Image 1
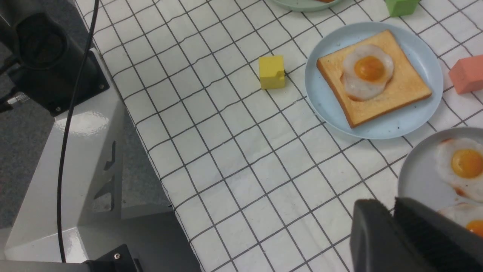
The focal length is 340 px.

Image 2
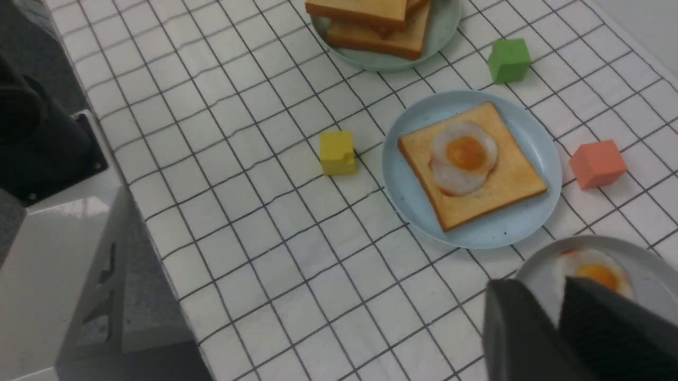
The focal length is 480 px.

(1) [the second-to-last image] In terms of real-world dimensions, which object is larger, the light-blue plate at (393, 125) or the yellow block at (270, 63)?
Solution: the light-blue plate
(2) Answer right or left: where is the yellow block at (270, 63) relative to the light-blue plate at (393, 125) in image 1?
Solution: left
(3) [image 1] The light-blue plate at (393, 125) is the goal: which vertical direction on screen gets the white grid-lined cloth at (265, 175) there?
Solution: up
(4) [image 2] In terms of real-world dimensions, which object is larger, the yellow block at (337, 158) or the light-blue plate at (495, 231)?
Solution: the light-blue plate
